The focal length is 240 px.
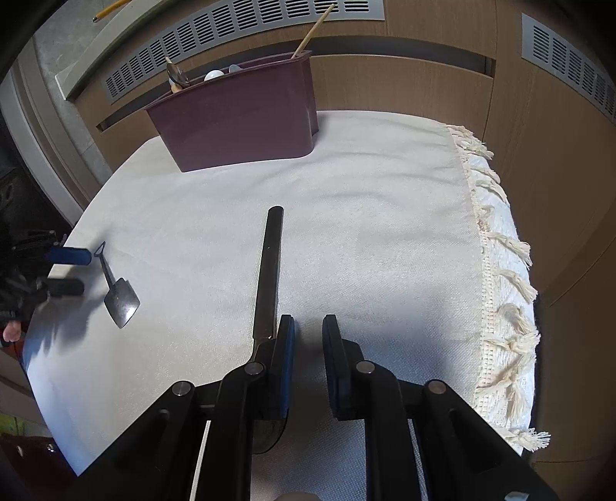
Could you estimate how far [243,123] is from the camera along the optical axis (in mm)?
201

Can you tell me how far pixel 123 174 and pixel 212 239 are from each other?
344 mm

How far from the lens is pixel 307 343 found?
124 mm

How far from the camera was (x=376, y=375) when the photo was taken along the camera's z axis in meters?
0.074

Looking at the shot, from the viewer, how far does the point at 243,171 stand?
0.233 meters

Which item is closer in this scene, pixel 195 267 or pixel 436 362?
pixel 436 362

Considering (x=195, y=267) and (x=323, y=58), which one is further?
(x=323, y=58)

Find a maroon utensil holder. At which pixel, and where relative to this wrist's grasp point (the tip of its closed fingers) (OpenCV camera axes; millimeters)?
(239, 123), offset (-69, -174, 72)

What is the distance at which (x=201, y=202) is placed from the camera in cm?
21.5

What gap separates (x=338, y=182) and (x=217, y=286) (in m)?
0.130

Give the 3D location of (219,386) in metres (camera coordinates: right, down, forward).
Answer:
(-0.032, 0.046, 0.075)

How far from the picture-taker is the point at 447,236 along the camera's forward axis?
14.2cm

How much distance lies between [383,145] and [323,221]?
127 millimetres

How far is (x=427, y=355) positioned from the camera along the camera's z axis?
106 mm

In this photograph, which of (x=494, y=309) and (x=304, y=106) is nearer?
(x=494, y=309)

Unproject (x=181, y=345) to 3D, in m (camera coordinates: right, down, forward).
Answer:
(-0.082, 0.055, 0.133)

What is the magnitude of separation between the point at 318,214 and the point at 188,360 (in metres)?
0.138

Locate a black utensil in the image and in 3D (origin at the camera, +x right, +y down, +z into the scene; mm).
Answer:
(269, 269), at (-24, 6, 152)

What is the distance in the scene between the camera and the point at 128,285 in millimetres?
170
